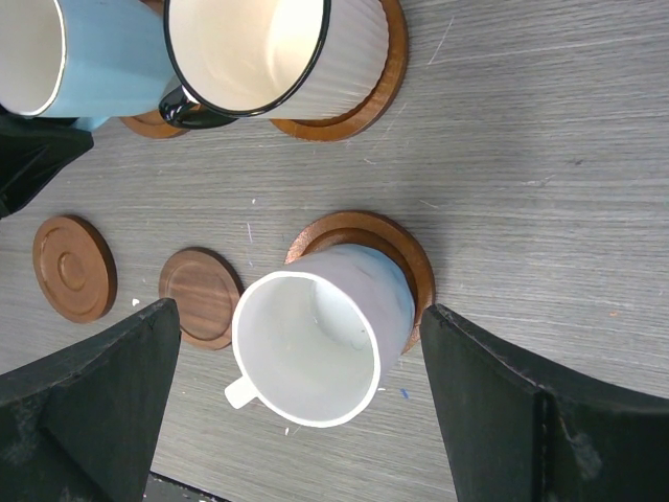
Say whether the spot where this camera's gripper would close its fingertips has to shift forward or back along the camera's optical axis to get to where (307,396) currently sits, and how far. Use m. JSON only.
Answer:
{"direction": "forward", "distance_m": 0.111}

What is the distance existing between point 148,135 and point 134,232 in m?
0.093

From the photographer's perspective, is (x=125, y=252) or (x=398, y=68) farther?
(x=125, y=252)

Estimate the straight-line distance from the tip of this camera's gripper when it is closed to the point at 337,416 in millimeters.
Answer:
112

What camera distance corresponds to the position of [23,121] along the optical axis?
0.852 ft

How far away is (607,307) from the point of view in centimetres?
26.5

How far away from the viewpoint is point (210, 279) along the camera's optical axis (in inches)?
14.47

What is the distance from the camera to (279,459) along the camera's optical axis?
1.278 feet

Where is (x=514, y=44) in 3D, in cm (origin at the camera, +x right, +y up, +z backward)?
(9.9, 11.3, -25.4)

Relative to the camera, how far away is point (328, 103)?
0.790 feet

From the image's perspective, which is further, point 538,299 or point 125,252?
point 125,252

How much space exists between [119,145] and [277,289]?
227 millimetres

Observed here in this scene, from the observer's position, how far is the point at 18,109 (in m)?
0.249

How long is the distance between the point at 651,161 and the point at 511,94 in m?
0.079

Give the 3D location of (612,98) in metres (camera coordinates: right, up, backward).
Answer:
(0.144, 0.079, -0.243)

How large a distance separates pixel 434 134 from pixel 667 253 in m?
0.141

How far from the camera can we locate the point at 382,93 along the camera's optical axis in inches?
10.86

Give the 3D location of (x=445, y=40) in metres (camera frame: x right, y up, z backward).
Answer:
(0.064, 0.122, -0.267)

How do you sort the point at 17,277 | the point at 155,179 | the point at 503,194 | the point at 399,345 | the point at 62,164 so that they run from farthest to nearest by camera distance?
the point at 17,277 > the point at 155,179 > the point at 62,164 > the point at 503,194 > the point at 399,345

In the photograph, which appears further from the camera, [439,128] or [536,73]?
[439,128]

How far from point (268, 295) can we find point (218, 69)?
0.413ft

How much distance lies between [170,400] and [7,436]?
15.87 inches

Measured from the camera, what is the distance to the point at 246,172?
339 mm

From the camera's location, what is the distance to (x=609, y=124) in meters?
0.246

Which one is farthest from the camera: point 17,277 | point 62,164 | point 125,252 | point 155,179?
point 17,277

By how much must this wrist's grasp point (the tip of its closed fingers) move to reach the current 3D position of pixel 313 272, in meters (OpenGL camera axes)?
(0.001, 0.009, -0.079)

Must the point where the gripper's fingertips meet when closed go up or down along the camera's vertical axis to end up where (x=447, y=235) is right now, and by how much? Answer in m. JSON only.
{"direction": "up", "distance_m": 0.029}
